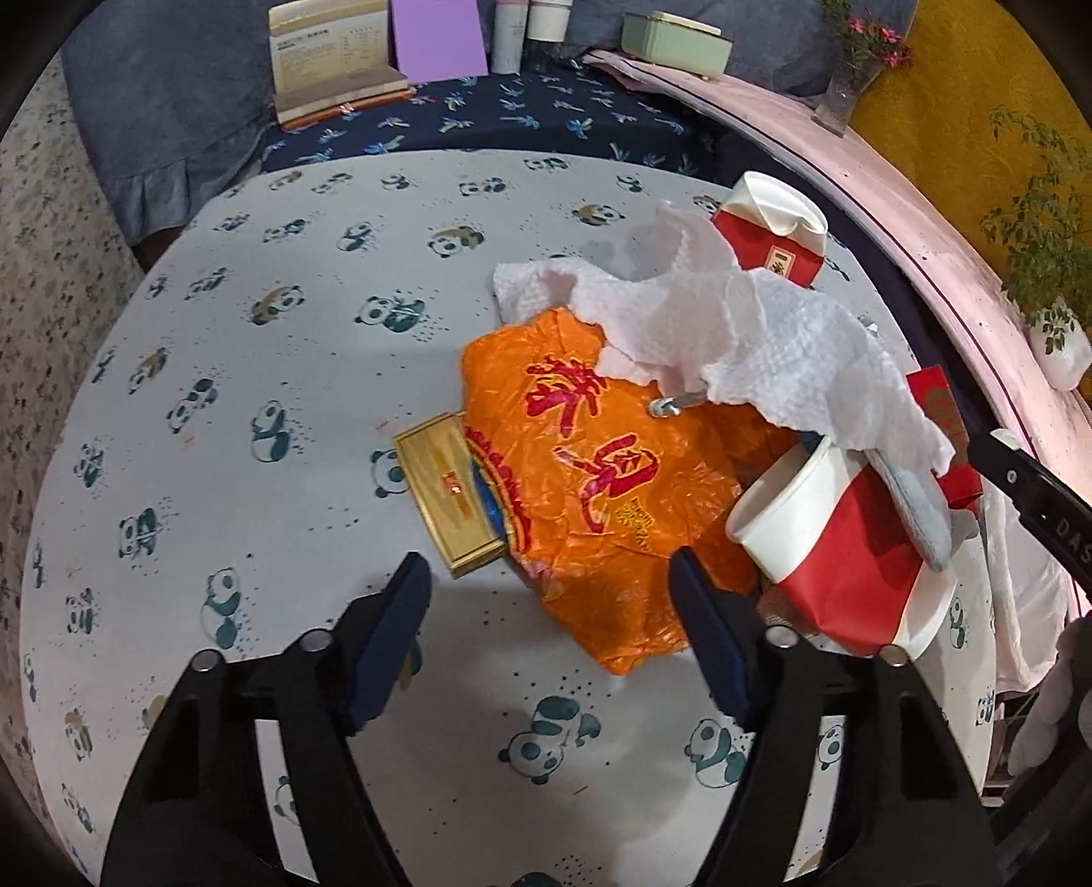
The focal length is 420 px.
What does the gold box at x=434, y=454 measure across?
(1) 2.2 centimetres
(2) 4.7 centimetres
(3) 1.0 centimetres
(1) 2.2 centimetres
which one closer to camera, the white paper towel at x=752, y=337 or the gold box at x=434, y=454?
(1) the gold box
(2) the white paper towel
(2) the white paper towel
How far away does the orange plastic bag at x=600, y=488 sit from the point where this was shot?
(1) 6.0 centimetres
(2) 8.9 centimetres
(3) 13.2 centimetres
(3) 13.2 centimetres
